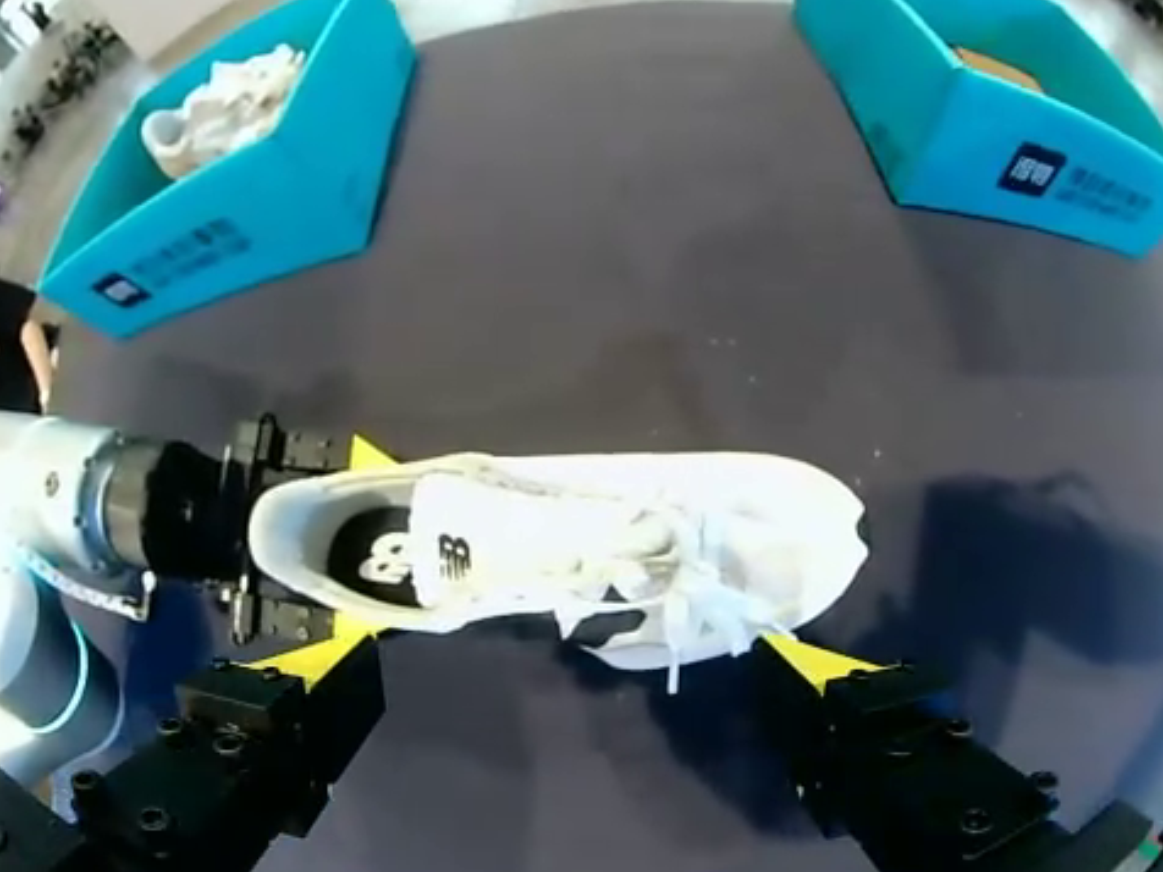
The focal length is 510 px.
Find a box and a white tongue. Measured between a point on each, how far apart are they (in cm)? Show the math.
Box: at (919, 116), depth ≈ 22.9 cm
White tongue: at (487, 538), depth ≈ 18.7 cm
Difference across the image ≈ 37.4 cm
Depth difference = 22.9 − 18.7 = 4.2 cm
Total distance = √(difference across the image² + depth difference²) = √(37.4² + 4.2²) = 37.6 cm
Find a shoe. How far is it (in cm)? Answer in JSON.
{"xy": [660, 560], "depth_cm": 19.9}
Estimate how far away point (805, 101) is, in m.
0.335
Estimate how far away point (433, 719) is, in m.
0.273
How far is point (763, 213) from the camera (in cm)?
31.4
